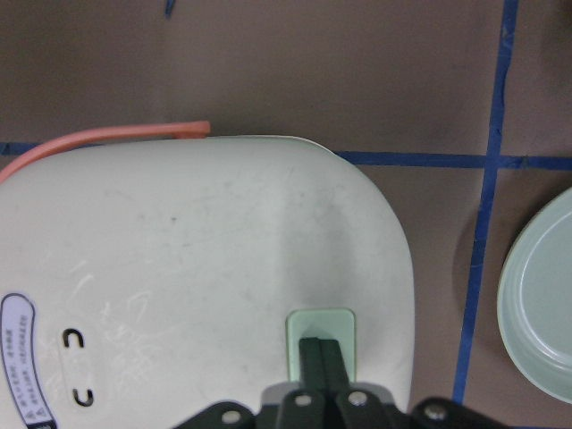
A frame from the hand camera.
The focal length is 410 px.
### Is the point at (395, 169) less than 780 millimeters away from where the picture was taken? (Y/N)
Y

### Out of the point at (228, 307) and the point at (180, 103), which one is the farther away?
the point at (180, 103)

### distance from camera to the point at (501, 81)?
about 306 millimeters

